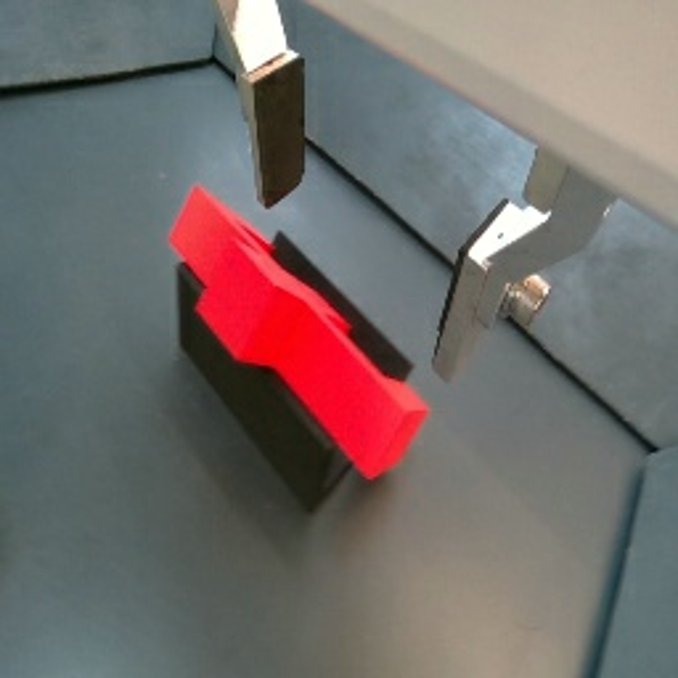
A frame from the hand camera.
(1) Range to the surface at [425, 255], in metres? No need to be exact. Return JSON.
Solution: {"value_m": 0.39}
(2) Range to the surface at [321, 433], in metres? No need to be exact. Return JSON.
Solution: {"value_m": 0.20}
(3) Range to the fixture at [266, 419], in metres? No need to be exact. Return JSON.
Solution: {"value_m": 0.22}
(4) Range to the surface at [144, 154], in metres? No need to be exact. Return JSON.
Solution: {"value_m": 0.37}
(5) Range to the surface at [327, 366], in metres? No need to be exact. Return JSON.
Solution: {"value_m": 0.20}
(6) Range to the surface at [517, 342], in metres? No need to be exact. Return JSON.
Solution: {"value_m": 0.35}
